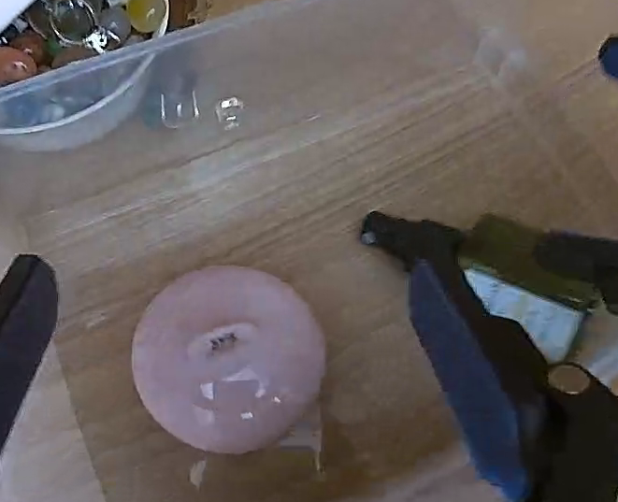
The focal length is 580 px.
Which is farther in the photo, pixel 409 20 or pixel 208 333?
pixel 409 20

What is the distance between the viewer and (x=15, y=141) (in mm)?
183

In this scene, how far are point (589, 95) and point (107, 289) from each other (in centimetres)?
25.3

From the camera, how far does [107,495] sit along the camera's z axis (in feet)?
0.600

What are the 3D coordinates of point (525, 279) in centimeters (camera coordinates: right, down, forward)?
(7.1, 1.2, 18.0)

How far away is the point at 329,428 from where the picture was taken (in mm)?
200

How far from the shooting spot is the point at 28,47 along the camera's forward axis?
181 mm

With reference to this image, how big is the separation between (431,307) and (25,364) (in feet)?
0.245

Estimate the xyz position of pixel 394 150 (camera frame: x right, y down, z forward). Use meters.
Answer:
(0.038, -0.043, 0.250)

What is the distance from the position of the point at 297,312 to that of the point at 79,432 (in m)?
0.092

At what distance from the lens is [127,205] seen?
0.229 metres

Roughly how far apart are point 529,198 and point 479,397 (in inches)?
7.00

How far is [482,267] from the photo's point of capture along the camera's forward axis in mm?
184

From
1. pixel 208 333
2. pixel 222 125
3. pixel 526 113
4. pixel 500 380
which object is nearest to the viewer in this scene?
pixel 500 380

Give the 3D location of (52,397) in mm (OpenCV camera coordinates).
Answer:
(-91, 58, 195)

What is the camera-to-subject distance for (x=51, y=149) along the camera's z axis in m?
0.199

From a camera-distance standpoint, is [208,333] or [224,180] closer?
[208,333]

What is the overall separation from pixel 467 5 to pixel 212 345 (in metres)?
0.178

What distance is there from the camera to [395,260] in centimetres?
22.6

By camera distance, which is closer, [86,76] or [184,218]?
[86,76]

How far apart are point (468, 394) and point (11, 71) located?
0.580 ft

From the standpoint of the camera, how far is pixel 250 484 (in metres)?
0.190

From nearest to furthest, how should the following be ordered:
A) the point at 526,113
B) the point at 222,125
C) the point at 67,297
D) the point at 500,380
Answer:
1. the point at 500,380
2. the point at 67,297
3. the point at 222,125
4. the point at 526,113
